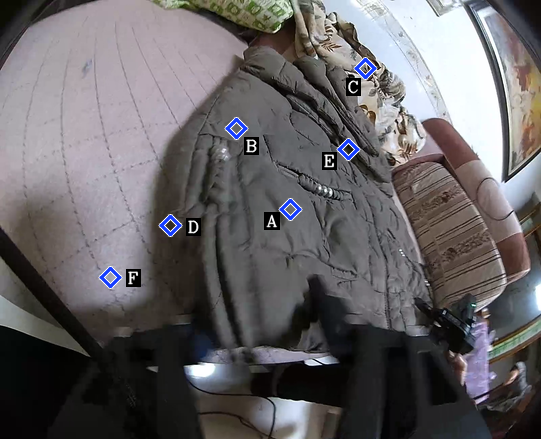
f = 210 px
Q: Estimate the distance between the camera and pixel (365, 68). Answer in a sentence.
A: I'd say 55.7 cm.
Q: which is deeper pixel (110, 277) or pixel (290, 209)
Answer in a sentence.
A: Pixel (290, 209) is farther.
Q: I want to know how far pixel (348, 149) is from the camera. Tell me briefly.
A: 38.1 cm from the camera.
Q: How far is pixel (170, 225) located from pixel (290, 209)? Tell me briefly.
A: 8.2 cm
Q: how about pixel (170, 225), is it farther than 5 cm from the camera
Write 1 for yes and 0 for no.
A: 1
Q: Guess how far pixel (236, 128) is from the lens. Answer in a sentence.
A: Its depth is about 16.2 cm.
